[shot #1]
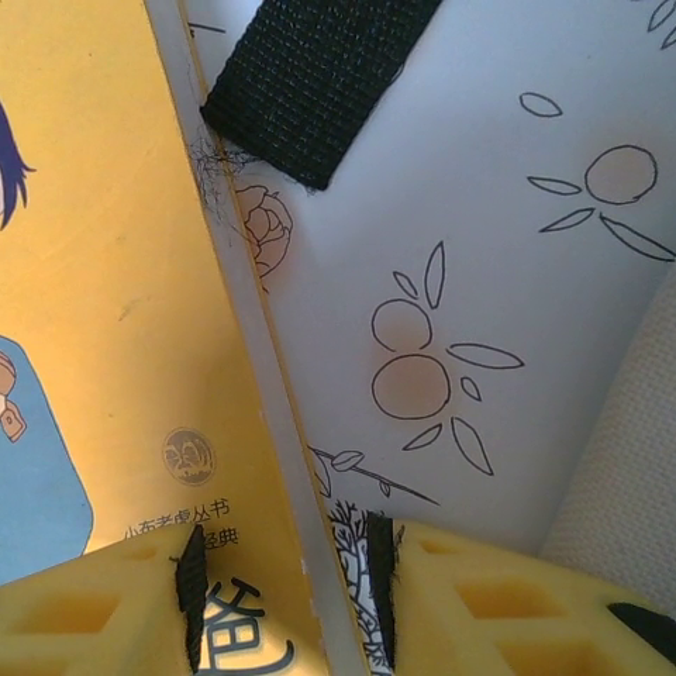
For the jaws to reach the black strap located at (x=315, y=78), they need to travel 0 in right, 3 in up and 1 in forward.
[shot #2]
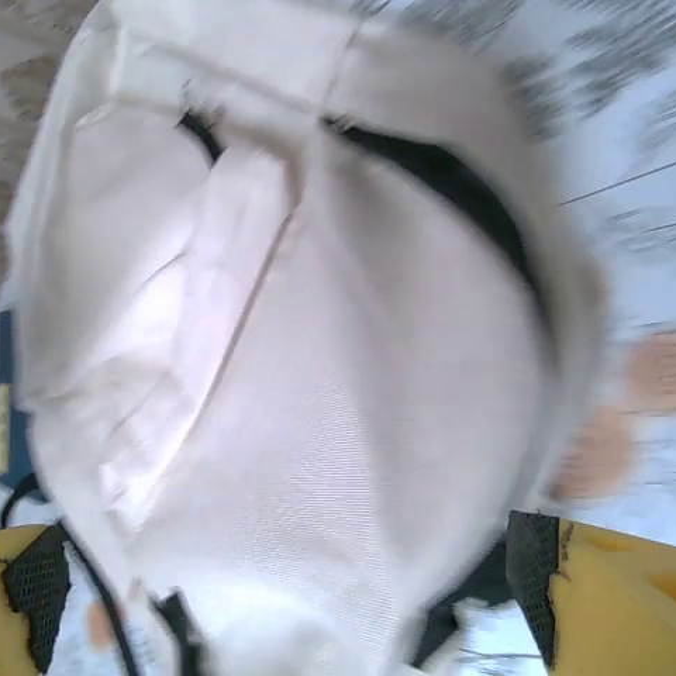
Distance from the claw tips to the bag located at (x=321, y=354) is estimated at 5 in.
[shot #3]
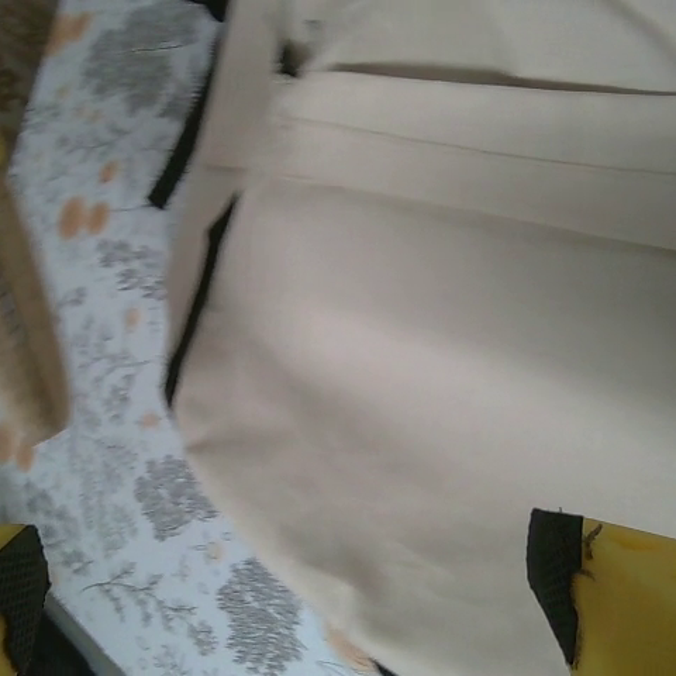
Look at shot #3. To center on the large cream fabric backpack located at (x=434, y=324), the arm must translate right.
